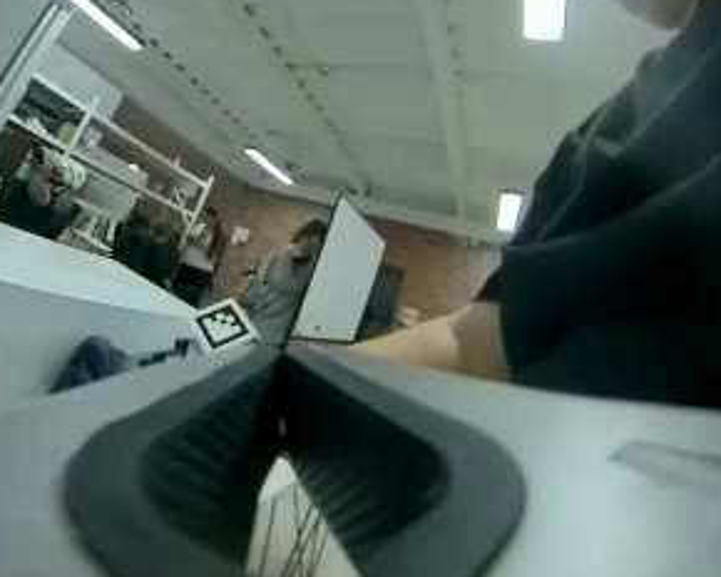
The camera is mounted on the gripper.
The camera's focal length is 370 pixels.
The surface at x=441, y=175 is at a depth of 4.47 meters.
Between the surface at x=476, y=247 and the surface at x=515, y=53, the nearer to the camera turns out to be the surface at x=515, y=53.
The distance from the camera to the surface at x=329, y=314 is 2.56 meters.
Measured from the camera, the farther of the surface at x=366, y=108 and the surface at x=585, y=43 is the surface at x=366, y=108.
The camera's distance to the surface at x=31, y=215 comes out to 1.56 meters.
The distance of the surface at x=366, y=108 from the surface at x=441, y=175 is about 1.44 meters.
